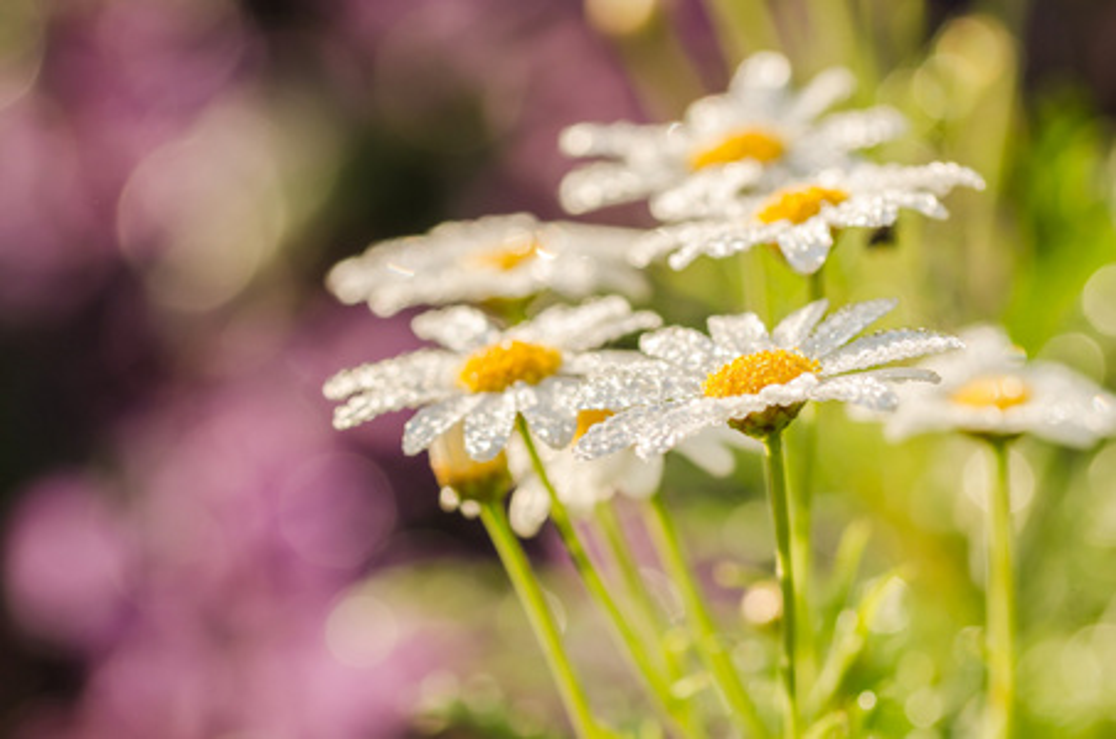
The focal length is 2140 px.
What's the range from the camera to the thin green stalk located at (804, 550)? 24.8 cm
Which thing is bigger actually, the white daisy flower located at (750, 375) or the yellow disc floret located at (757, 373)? the white daisy flower
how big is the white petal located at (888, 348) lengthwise 1.4 cm
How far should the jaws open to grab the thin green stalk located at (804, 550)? 0.2 cm
